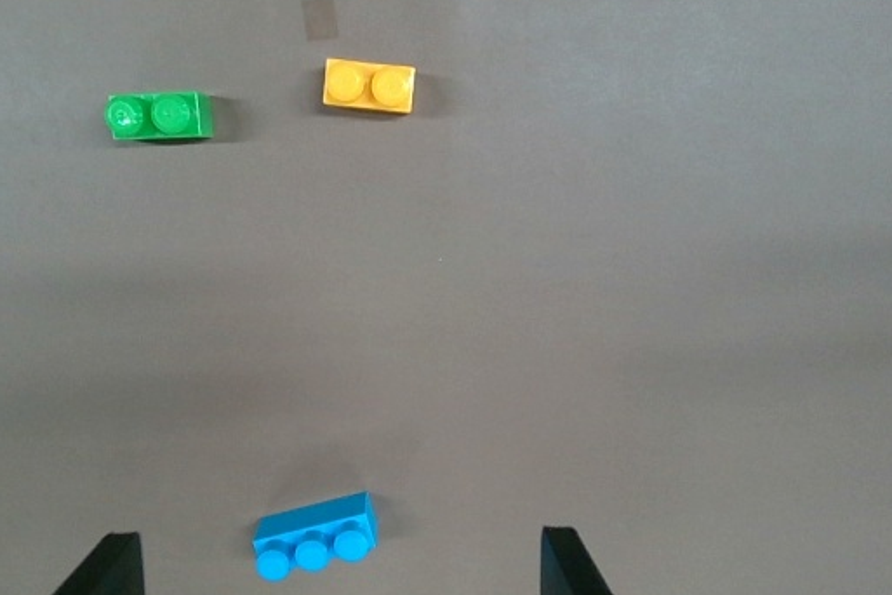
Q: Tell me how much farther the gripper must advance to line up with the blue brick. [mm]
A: Roughly 360 millimeters ahead of the tips.
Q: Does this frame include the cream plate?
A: nope
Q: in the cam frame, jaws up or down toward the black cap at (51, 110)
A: No black cap in view, so I can't say.
